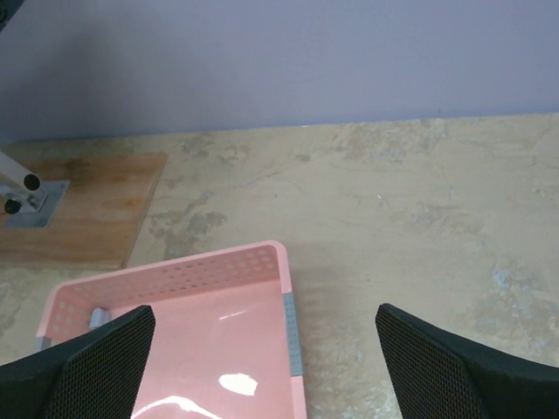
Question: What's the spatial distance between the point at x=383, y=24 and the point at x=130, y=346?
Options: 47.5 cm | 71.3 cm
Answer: 47.5 cm

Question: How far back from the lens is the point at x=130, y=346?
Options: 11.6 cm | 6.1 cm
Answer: 11.6 cm

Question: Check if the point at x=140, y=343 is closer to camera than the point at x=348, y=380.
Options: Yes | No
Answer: Yes

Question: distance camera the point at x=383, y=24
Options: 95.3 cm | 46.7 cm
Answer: 46.7 cm

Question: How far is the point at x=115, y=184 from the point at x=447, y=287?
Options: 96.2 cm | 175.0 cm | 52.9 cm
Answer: 52.9 cm

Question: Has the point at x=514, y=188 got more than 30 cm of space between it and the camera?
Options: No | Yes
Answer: Yes

